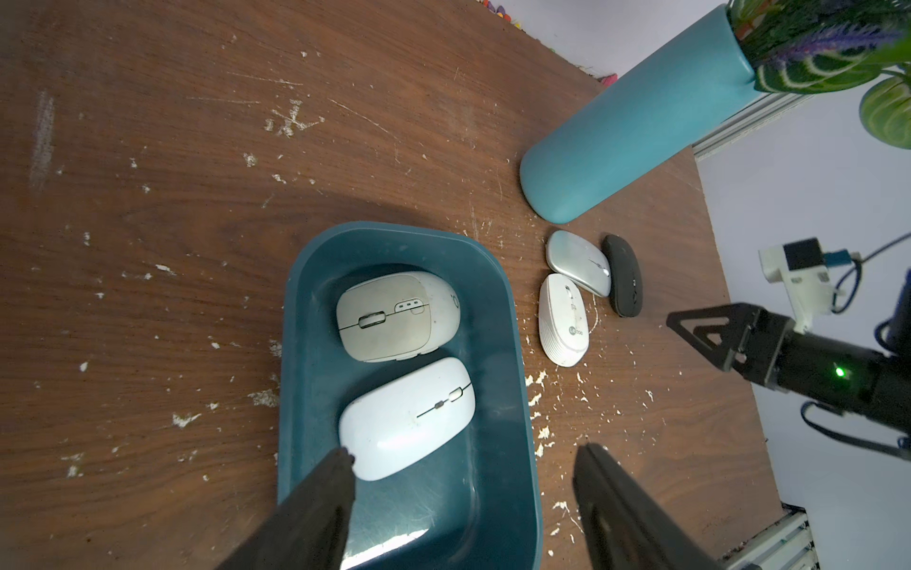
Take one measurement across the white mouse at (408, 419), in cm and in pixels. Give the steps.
Actual size ≈ 5.5 cm
Opposite edges: (391, 382), (426, 455)
Apparent size = √((426 - 391)² + (455 - 382)²) = 81 px
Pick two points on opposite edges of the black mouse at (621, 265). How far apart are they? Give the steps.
Actual size ≈ 10.5 cm
Opposite edges: (617, 236), (629, 316)
Apparent size = √((629 - 617)² + (316 - 236)²) = 81 px
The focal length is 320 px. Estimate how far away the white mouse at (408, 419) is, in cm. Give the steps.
Depth = focal length · actual size / apparent size = 320 · 5.5 / 81 = 21.7 cm
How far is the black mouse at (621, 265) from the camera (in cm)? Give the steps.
Depth = focal length · actual size / apparent size = 320 · 10.5 / 81 = 41.5 cm
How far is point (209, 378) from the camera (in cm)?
20.1
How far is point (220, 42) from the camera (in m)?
0.252
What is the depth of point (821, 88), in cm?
20.7
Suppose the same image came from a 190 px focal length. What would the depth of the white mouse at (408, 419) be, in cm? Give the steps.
Depth = focal length · actual size / apparent size = 190 · 5.5 / 81 = 12.9 cm
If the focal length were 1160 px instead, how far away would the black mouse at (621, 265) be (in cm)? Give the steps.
Depth = focal length · actual size / apparent size = 1160 · 10.5 / 81 = 150.4 cm
